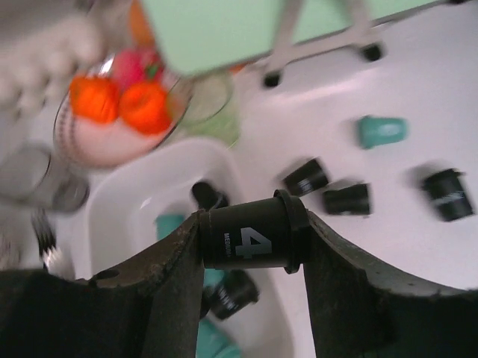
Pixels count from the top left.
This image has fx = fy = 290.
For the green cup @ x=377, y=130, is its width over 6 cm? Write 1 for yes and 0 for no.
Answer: 0
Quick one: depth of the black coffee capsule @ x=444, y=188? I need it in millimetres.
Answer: ~258 mm
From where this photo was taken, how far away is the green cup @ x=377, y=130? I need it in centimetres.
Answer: ~29.5 cm
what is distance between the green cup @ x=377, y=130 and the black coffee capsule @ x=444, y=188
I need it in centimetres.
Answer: ~8.0 cm
